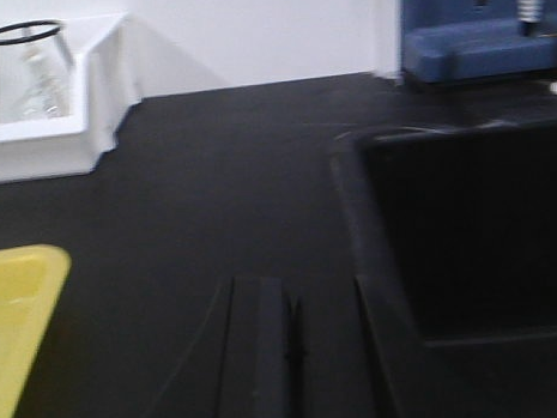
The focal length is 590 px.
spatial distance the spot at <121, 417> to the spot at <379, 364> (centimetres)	27.3
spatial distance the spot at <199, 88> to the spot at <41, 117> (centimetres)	20.9
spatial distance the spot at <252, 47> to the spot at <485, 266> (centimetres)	39.2
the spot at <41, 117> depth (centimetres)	64.6
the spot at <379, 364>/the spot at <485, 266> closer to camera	spot at <379, 364>
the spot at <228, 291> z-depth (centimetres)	11.2
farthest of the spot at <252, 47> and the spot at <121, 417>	spot at <252, 47>
